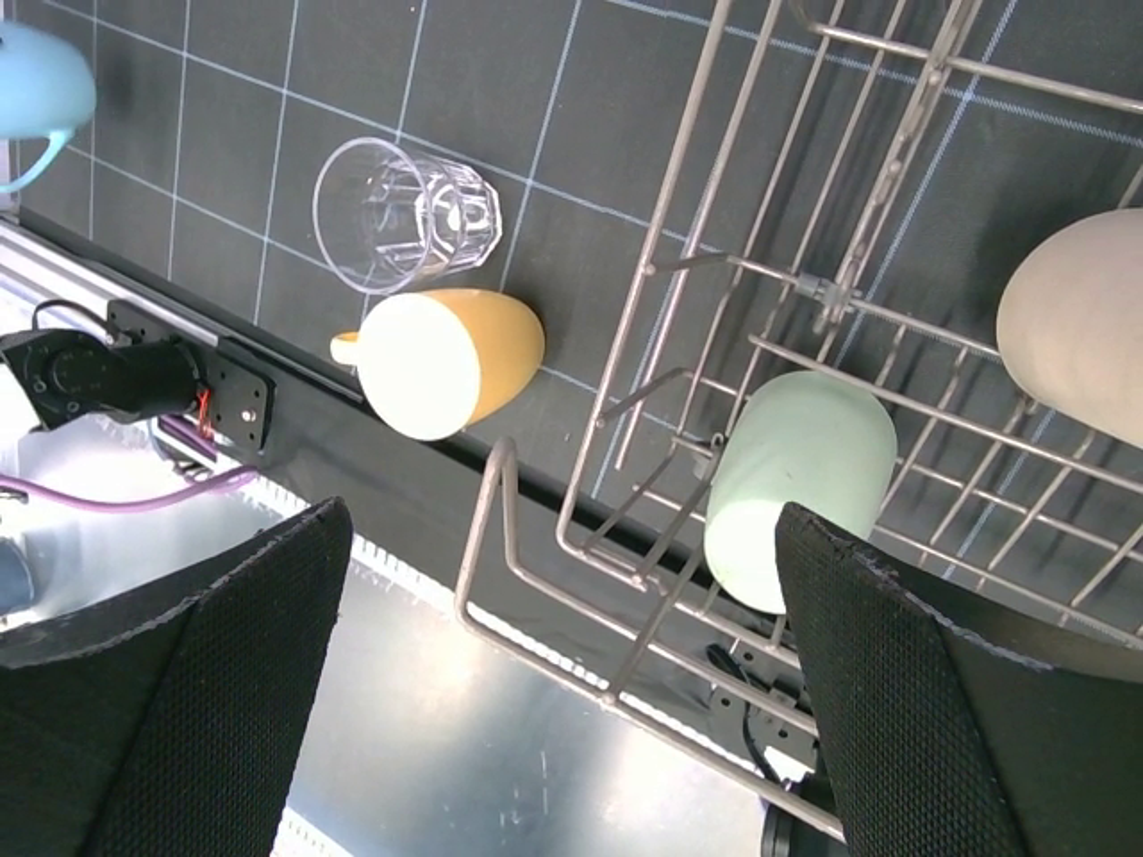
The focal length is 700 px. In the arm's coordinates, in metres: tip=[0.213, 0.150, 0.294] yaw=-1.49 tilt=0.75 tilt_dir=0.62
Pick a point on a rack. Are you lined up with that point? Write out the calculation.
Rack: at (970, 504)
Where the gripper would land if lowered vertically: (781, 350)
Error right in the picture ~ 0.106 m
Error up in the picture ~ -0.076 m
Picture right, in the arm's axes = (cos(yaw), sin(yaw)) = (cos(-1.49), sin(-1.49)) = (0.081, -0.997)
Picture up, in the arm's axes = (-sin(yaw), cos(yaw)) = (0.997, 0.081)
Move = error right * picture right + error up * picture up = 0.106 * (0.081, -0.997) + (-0.076) * (0.997, 0.081) = (-0.067, -0.112) m
Goal = tip + move = (0.213, 0.150) + (-0.067, -0.112) = (0.146, 0.038) m
Distance to move = sqrt((-0.067)**2 + (-0.112)**2) = 0.131 m
Lined up (within 0.02 m)? 0.131 >= 0.02, so no
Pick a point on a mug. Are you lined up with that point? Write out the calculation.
Mug: at (442, 356)
Where the gripper would land if lowered vertically: (781, 350)
Error right in the picture ~ -0.159 m
Error up in the picture ~ -0.001 m
Picture right, in the arm's axes = (cos(yaw), sin(yaw)) = (cos(-1.49), sin(-1.49)) = (0.081, -0.997)
Picture up, in the arm's axes = (-sin(yaw), cos(yaw)) = (0.997, 0.081)
Move = error right * picture right + error up * picture up = -0.159 * (0.081, -0.997) + (-0.001) * (0.997, 0.081) = (-0.014, 0.158) m
Goal = tip + move = (0.213, 0.150) + (-0.014, 0.158) = (0.199, 0.308) m
Distance to move = sqrt((-0.014)**2 + 0.158**2) = 0.159 m
Lined up (within 0.02 m)? 0.159 >= 0.02, so no
